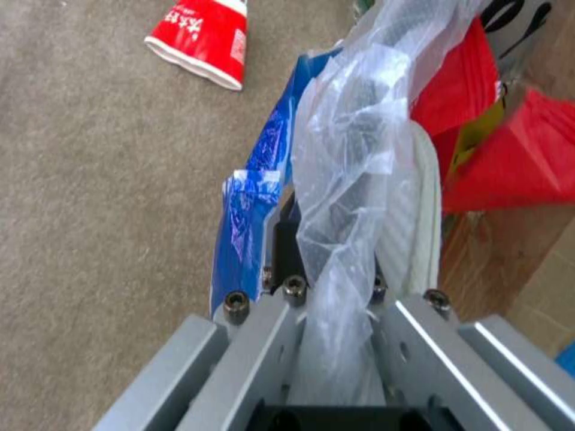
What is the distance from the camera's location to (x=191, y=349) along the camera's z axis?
7.3 centimetres

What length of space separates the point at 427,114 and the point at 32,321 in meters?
0.418

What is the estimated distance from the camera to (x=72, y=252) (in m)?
0.355

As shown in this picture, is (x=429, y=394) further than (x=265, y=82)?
No

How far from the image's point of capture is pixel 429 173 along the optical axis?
0.101 meters

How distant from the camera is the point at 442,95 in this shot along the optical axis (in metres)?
0.114

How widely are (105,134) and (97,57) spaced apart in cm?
10.7

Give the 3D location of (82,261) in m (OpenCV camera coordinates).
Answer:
(-0.249, 0.041, 0.354)

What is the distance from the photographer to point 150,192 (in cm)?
39.4

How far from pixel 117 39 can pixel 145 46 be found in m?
0.042

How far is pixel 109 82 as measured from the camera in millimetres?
433

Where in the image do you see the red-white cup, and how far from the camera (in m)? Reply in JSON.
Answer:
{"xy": [204, 36], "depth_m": 0.449}

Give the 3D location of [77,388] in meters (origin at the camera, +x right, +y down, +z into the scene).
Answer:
(-0.226, 0.139, 0.313)

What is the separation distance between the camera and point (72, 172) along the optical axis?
38.4cm

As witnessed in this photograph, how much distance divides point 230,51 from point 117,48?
0.582 feet

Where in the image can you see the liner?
(348, 174)

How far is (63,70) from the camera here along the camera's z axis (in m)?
0.426

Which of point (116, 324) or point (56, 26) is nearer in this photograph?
point (116, 324)

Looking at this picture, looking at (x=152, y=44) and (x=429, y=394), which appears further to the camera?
(x=152, y=44)
